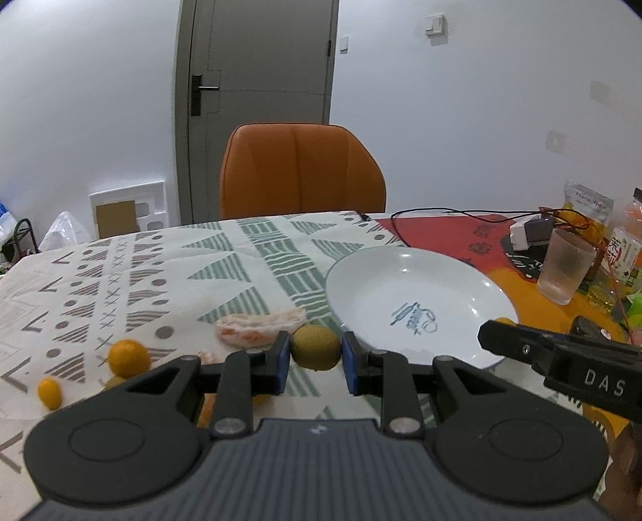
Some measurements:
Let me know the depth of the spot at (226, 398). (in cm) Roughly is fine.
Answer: 7
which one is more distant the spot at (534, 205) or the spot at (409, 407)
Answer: spot at (534, 205)
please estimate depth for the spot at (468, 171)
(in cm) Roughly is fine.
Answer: 87
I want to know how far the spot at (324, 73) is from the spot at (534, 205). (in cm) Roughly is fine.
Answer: 142
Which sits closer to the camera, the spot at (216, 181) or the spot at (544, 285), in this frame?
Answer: spot at (544, 285)
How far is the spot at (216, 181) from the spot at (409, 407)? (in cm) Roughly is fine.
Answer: 172
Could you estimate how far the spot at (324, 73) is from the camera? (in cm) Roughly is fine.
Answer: 150
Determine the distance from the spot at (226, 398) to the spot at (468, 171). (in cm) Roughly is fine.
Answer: 102
